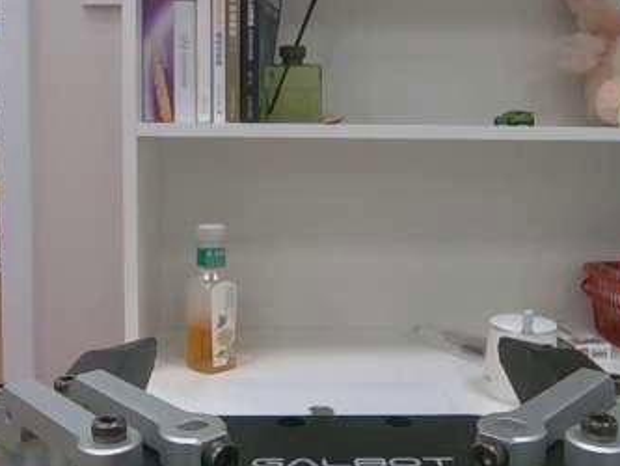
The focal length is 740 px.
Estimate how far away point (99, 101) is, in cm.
120.4
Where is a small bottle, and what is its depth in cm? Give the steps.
Position in the image: (211, 302)
Edge pixels: (212, 224), (212, 371)
Apparent span = 371 − 224 = 147 px
Actual span ≈ 20.2 cm
Depth = focal length × actual span / apparent span = 740 × 20.2 / 147 = 101.7 cm
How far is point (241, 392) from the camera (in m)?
0.954
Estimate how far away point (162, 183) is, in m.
1.210
